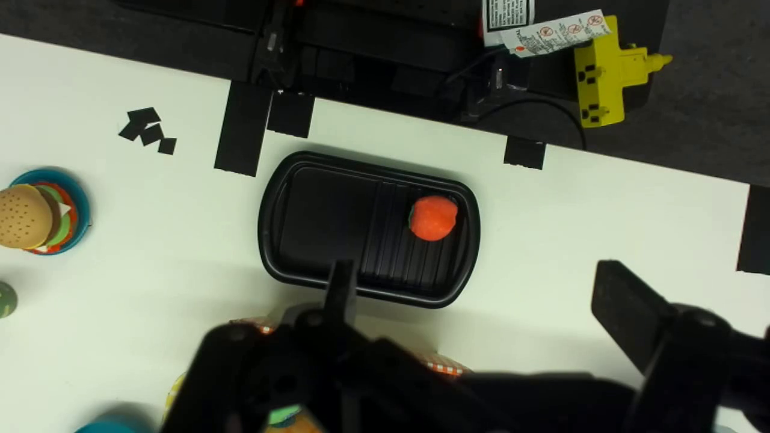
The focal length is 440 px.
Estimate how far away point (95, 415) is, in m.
0.545
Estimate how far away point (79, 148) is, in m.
0.524
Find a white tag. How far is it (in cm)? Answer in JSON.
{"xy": [536, 39], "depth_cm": 43.0}
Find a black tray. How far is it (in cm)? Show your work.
Location: (338, 200)
Endpoints: (260, 209), (477, 252)
Apparent span = sqrt((477 - 260)^2 + (252 - 209)^2) = 221 px
Real span: about 25.7 cm
Distance = focal length * real span / apparent span = 440 * 25.7 / 221 = 51.2 cm
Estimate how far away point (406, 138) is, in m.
0.536
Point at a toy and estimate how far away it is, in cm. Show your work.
Location: (434, 209)
Endpoints: (427, 240), (438, 196)
Apparent span = sqrt((438 - 427)^2 + (240 - 196)^2) = 45 px
Real span: about 5.1 cm
Distance = focal length * real span / apparent span = 440 * 5.1 / 45 = 49.9 cm
